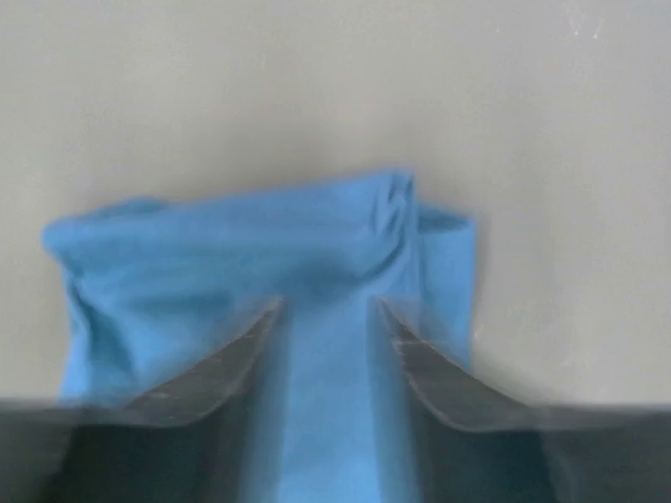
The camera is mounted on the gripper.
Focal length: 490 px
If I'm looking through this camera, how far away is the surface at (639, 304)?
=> Estimated at 289 mm.
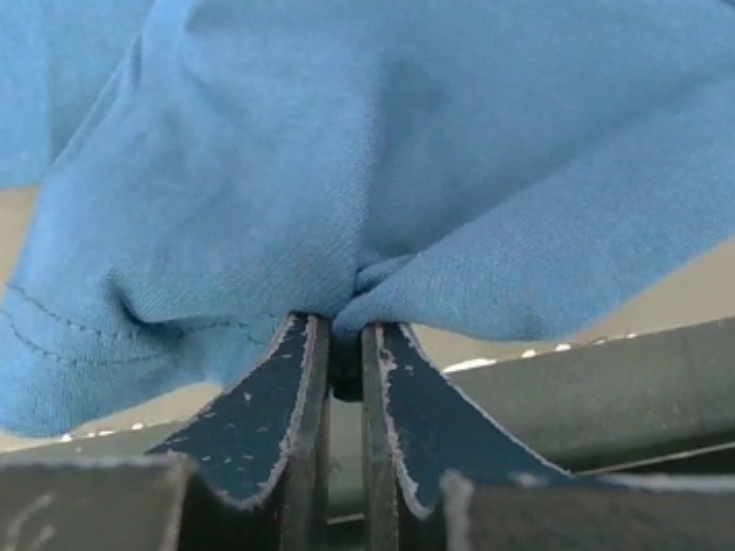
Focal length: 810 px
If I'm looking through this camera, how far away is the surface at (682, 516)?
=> Estimated at 33 mm.
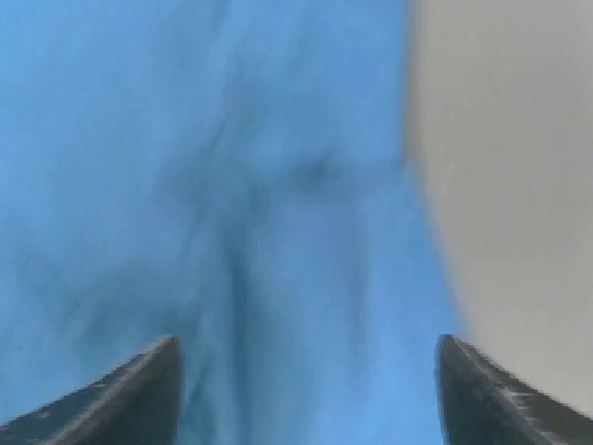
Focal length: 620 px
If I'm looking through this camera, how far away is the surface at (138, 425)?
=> Estimated at 110 mm.
